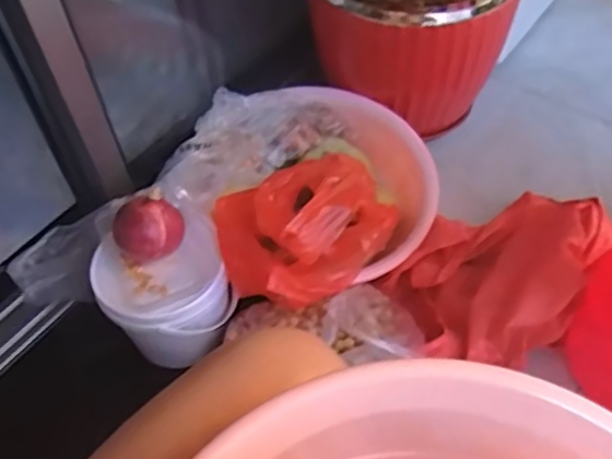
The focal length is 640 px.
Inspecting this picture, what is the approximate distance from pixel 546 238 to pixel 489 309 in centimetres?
10.9

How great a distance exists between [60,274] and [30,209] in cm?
25.6

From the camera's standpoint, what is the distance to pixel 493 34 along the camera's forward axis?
36.33 inches

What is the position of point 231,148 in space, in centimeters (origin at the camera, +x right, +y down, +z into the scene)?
(-10.7, -11.7, 91.3)

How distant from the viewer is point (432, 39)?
0.886 metres

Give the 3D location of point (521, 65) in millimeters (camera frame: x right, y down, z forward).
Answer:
(417, -318, 1229)

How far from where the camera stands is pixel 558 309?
0.738 meters

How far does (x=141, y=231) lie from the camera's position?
0.735 meters

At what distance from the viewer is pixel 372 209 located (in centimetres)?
71.3

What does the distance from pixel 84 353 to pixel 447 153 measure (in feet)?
2.105

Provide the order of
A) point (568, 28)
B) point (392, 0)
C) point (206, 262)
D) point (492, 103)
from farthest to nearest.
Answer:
point (568, 28) > point (492, 103) > point (392, 0) > point (206, 262)

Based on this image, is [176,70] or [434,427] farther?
[176,70]

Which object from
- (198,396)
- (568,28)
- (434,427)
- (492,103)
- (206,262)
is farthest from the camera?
(568,28)

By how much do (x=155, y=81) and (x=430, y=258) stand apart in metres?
0.551

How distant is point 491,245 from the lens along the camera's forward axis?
876 mm

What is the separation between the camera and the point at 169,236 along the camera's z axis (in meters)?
0.744

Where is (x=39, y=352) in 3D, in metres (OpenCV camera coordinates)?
(-0.371, 0.172, 0.888)

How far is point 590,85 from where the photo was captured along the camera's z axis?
120.5cm

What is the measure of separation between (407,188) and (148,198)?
0.390m

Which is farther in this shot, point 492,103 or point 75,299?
point 492,103

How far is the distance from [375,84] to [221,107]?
0.813 ft

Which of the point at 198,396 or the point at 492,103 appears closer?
the point at 198,396

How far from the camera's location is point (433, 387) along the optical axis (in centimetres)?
34.1
